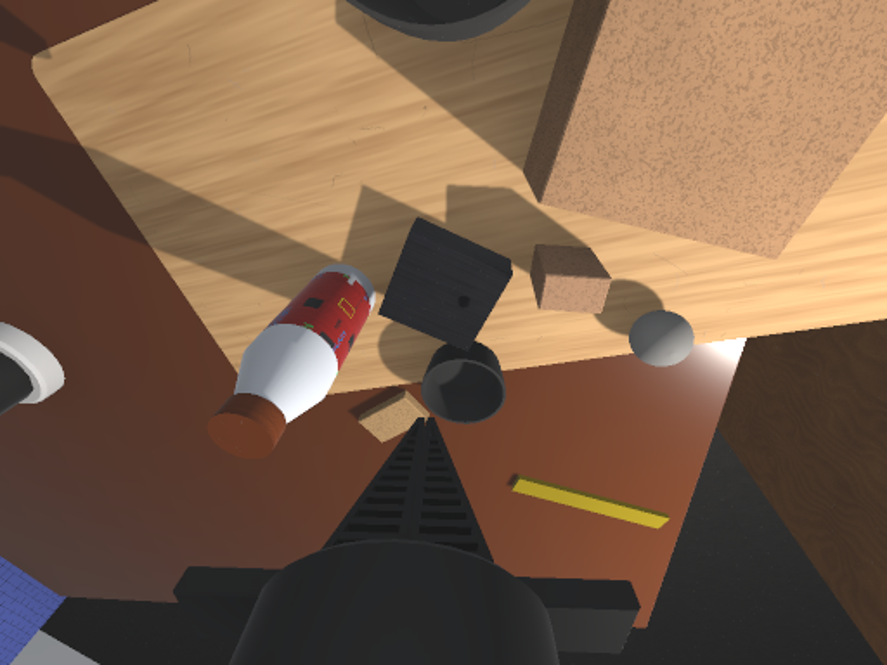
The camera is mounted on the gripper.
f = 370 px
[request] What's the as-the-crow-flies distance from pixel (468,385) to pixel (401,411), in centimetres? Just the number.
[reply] 6.8
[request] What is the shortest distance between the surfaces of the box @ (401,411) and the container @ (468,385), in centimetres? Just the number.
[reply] 2.8
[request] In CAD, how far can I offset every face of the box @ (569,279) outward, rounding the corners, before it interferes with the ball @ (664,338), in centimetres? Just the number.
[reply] 4.7
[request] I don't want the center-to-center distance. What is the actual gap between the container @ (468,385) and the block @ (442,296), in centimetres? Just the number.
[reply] 0.5
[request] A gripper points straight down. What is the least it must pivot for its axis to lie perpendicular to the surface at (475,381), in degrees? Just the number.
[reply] 0
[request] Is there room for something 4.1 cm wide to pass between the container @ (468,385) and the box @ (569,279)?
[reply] yes
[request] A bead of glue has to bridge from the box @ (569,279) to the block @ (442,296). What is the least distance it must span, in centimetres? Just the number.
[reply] 1.5
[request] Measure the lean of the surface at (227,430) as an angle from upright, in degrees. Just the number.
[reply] 90
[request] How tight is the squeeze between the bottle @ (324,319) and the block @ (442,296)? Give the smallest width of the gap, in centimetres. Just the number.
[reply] 0.9
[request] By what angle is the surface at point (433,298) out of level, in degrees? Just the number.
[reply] 0
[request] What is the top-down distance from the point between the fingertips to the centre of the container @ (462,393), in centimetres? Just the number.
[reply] 9.2
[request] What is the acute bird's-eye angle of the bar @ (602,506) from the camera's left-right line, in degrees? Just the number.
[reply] 16
